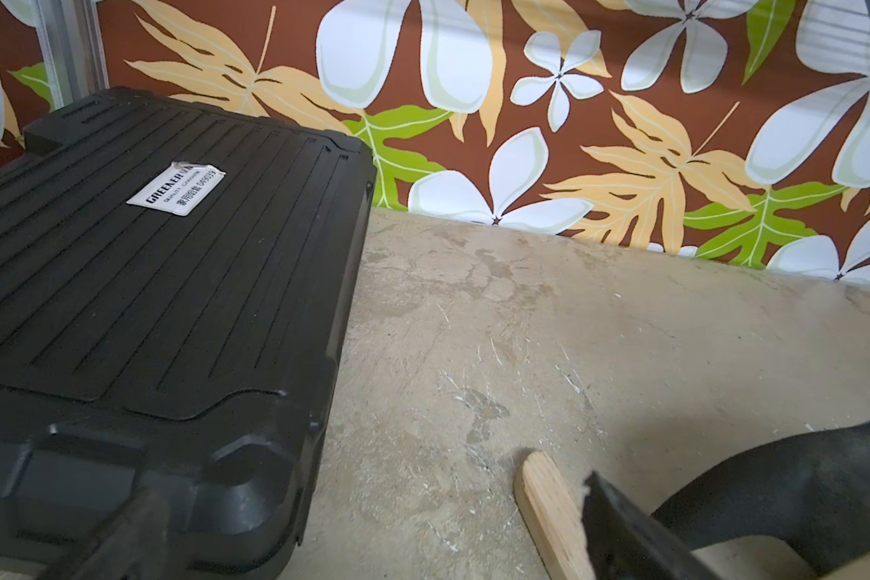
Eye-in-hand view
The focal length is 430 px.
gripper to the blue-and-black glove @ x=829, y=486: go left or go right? right
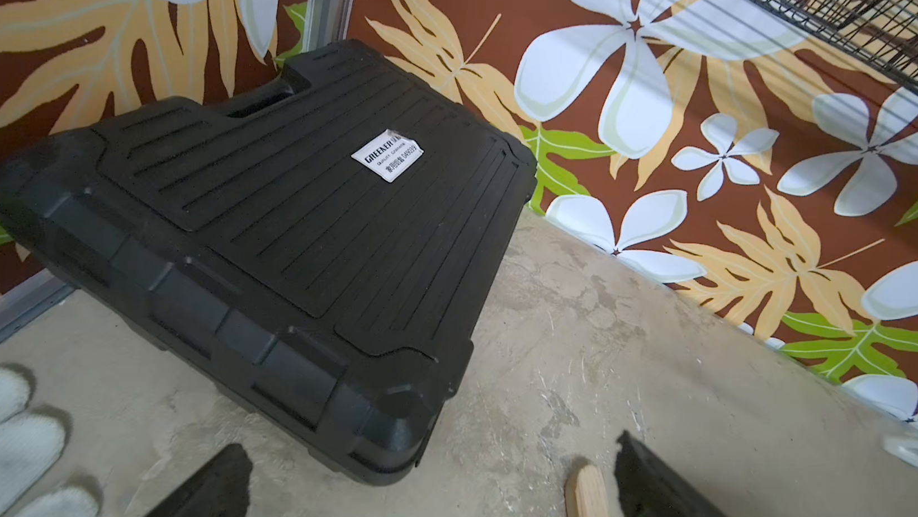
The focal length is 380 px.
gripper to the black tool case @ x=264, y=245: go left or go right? left
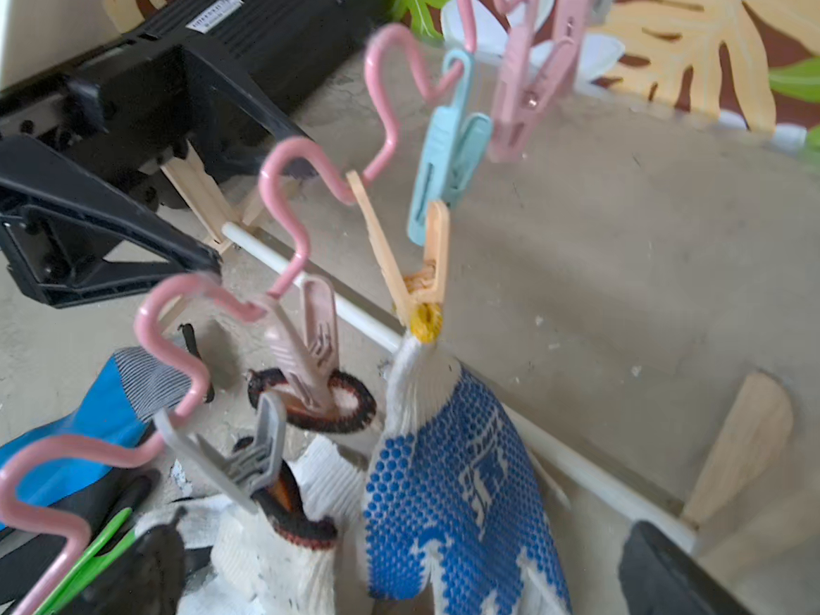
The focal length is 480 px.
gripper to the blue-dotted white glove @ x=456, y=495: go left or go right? right
